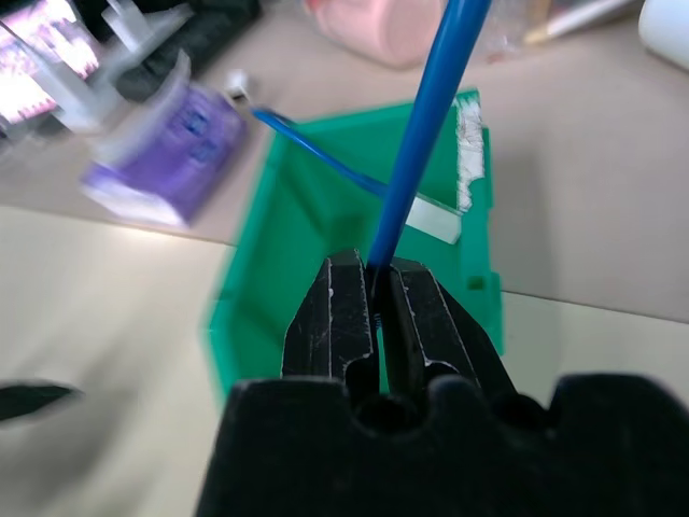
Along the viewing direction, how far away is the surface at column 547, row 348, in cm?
20.5 cm
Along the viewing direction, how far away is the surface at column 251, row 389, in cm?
6.0 cm
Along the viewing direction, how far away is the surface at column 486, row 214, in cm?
18.6 cm
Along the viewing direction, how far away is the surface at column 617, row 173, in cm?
24.9 cm
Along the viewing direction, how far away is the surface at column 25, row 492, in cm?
27.8 cm
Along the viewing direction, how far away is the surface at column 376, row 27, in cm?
33.3 cm
